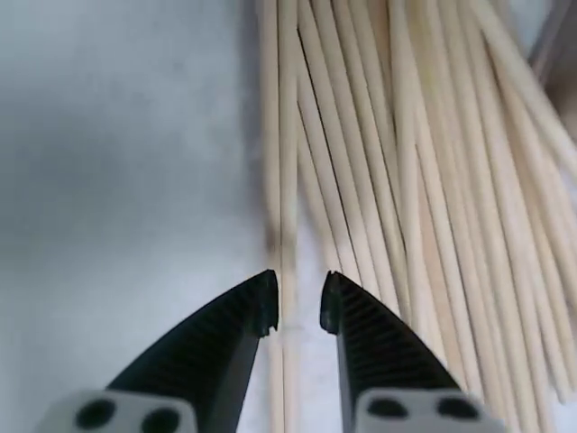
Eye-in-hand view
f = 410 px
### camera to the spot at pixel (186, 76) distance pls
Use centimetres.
Its depth is about 13.0cm.

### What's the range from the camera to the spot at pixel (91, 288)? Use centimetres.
14.7cm or so.

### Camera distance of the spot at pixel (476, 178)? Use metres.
The depth is 0.144m.

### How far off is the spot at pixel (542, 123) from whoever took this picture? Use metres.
0.136m from the camera.

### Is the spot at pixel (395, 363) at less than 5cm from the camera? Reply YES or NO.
NO

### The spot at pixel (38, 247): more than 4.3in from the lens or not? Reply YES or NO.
YES

